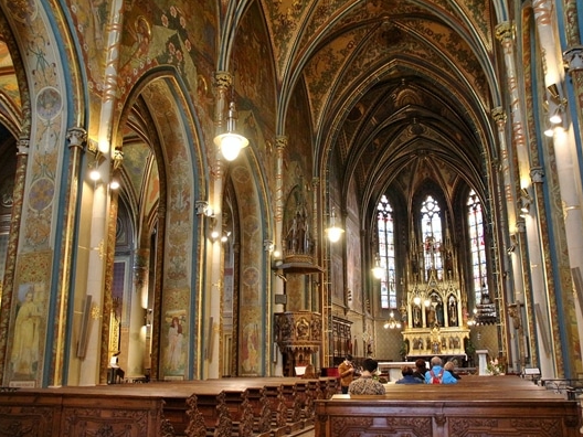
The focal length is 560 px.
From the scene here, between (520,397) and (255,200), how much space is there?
12308mm

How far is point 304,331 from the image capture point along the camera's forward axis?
676 inches

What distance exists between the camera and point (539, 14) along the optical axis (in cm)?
762

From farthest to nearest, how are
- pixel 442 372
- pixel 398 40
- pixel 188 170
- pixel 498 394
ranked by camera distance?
pixel 398 40 → pixel 188 170 → pixel 442 372 → pixel 498 394

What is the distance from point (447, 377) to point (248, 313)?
304 inches

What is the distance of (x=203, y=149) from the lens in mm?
13659

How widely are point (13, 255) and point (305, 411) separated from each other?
677cm

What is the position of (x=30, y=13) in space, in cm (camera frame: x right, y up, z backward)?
(-422, 331, -916)

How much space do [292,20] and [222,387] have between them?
44.1ft

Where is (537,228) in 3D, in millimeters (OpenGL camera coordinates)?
(4728, -202, -10704)

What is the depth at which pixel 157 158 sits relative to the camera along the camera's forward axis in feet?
44.7

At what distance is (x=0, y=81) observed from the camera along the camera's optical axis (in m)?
16.3

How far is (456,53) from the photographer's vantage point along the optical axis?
21.1 meters

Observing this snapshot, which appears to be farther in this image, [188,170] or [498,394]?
[188,170]

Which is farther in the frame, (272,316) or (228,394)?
(272,316)

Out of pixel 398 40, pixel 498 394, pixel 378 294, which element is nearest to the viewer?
pixel 498 394

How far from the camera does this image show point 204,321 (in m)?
13.0

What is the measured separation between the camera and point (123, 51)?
424 inches

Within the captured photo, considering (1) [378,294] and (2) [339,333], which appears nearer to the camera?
(2) [339,333]

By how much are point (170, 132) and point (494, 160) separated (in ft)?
41.3

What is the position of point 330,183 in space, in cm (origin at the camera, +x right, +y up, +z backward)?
(174, 154, -2486)

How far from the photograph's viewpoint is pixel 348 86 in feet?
75.7

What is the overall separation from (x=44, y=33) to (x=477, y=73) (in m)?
16.3
